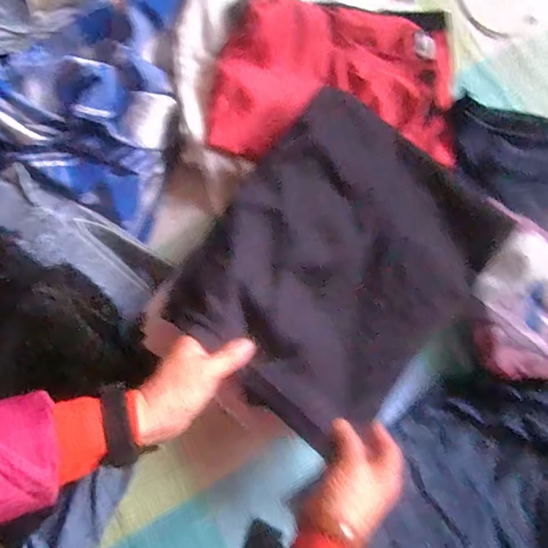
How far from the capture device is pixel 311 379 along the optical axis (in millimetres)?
439

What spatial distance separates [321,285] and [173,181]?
9.61 inches

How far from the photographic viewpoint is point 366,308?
1.514 feet

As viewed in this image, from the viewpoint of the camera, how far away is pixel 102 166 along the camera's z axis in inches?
20.77

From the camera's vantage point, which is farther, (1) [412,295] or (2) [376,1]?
(2) [376,1]

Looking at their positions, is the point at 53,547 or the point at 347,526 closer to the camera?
the point at 347,526

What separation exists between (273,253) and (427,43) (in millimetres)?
407

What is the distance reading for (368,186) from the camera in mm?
470

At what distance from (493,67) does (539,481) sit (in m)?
0.56

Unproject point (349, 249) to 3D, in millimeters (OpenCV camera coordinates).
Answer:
(81, -26, 452)

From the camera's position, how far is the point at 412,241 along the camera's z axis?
470 millimetres

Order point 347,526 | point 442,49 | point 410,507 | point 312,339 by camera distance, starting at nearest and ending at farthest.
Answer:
point 347,526
point 312,339
point 410,507
point 442,49

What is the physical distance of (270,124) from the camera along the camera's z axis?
0.50 m

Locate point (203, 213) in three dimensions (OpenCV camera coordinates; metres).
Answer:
(-0.092, -0.079, 0.551)

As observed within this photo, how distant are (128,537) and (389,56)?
68.5 cm

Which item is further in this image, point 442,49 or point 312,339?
point 442,49

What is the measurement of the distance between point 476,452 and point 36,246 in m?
0.58

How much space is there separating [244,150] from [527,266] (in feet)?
1.21

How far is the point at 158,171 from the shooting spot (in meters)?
0.54

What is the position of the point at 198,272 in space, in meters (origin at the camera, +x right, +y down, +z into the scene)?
(-0.077, -0.001, 0.428)

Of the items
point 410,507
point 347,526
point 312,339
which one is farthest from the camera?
point 410,507

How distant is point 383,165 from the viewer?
1.564 feet

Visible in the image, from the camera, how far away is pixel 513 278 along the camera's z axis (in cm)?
50.0
